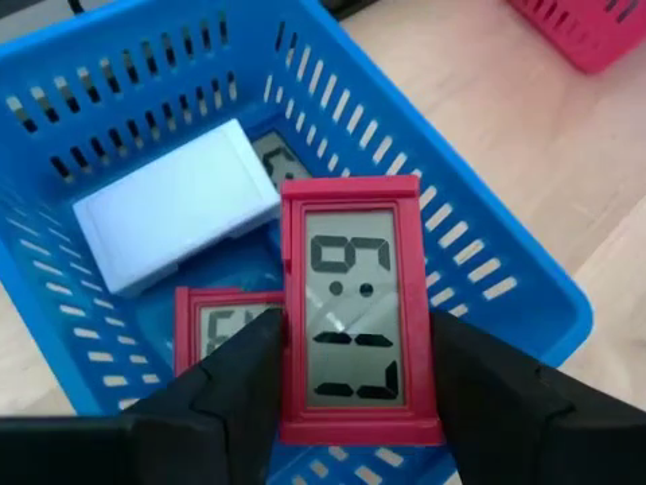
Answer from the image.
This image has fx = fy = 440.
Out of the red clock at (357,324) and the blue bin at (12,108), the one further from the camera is the blue bin.
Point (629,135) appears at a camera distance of 21 centimetres.
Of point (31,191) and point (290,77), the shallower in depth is point (31,191).
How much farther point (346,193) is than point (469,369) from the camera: 2 centimetres.
